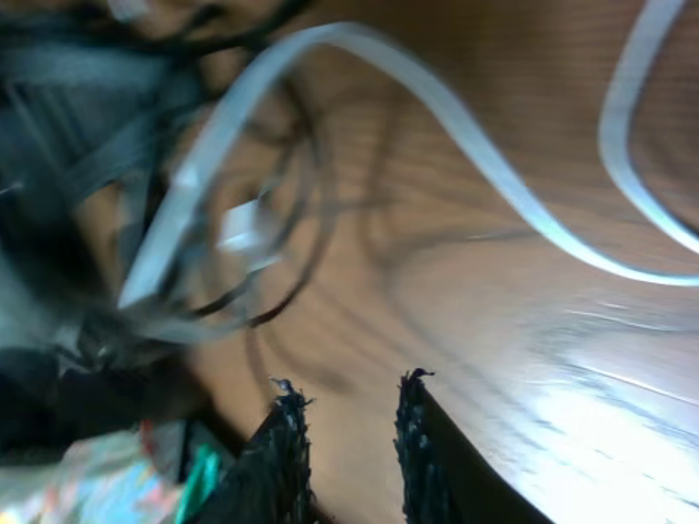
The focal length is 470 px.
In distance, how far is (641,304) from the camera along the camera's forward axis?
17.4 centimetres

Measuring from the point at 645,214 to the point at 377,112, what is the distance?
14.3 cm

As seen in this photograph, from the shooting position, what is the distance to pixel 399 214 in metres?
0.251

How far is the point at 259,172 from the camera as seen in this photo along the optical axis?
34.0cm

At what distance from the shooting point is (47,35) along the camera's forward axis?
126 mm

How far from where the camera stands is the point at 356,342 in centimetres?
27.5

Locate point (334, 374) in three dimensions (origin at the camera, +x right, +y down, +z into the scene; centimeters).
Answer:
(-1.0, 6.9, 28.8)

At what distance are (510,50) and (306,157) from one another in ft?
0.458

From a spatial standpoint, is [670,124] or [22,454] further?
[22,454]

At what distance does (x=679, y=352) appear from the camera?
167mm

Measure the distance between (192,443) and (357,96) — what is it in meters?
0.289

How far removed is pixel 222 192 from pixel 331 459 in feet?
0.710

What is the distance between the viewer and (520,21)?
204mm

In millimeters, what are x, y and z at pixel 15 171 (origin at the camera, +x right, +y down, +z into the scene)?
(-98, -27, 134)

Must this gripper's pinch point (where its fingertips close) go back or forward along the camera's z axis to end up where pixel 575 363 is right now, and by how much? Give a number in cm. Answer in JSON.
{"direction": "forward", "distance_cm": 9.6}

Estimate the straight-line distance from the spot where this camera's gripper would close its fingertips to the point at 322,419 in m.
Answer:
0.211

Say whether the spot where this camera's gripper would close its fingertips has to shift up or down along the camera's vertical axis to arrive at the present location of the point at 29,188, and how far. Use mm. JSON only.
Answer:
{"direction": "up", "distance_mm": 56}

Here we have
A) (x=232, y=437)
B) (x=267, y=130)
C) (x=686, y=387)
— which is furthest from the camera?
(x=232, y=437)

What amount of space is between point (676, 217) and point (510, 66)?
0.092m

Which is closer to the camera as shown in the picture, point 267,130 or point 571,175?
point 571,175

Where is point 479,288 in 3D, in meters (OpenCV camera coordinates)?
(0.060, 0.012, 0.220)

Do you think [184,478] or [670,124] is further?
[184,478]

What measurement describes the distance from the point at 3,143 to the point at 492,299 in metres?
0.191

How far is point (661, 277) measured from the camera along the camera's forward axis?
0.557 ft

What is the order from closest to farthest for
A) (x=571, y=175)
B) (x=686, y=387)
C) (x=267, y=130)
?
(x=686, y=387)
(x=571, y=175)
(x=267, y=130)

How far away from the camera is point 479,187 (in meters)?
0.219

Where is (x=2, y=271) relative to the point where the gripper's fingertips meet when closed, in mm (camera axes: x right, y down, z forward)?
(-107, -31, 50)
